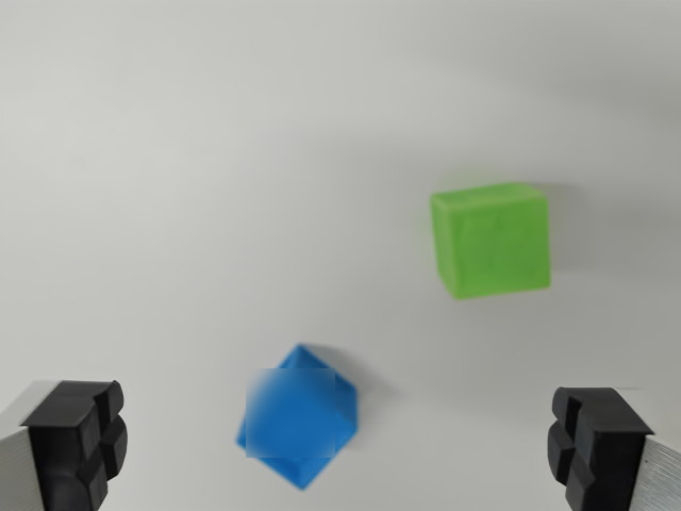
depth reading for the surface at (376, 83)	0.33 meters
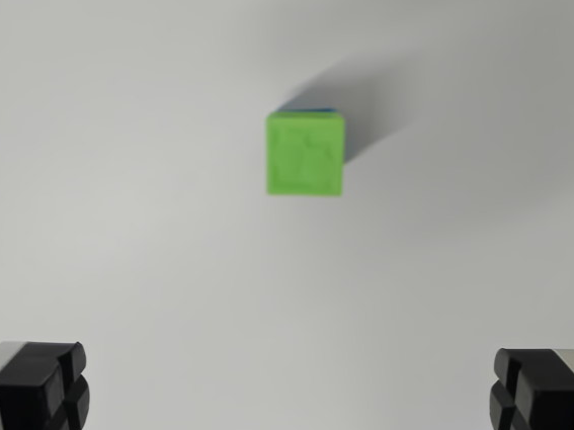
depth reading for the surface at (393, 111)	0.45 meters
